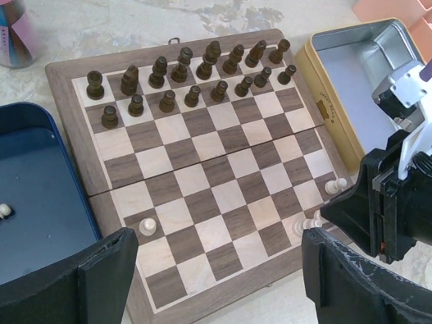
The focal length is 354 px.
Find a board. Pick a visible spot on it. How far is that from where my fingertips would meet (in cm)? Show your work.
Where the fingertips would meet: pixel (223, 236), depth ≈ 14.8 cm
Board: pixel (205, 202), depth ≈ 36.2 cm
Forward = object depth - fingertip depth = 36.2 - 14.8 = 21.4 cm
Right of the fingertips ≈ -3.0 cm
Down from the fingertips ≈ 0.1 cm
Total distance = √(forward² + right² + down²) = √(21.4² + (-3.0)² + 0.1²) = 21.6 cm
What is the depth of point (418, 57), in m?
0.504
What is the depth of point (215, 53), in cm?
36.2
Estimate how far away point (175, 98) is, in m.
0.383
